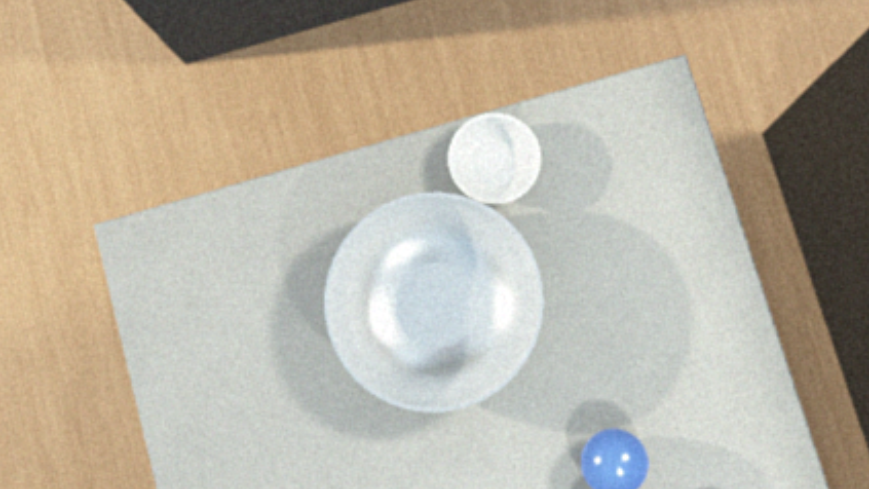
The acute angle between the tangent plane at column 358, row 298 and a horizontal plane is 44 degrees.
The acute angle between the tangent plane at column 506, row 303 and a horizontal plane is 38 degrees.
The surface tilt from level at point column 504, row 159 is 1 degree.
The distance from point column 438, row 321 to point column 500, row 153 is 0.160 m.
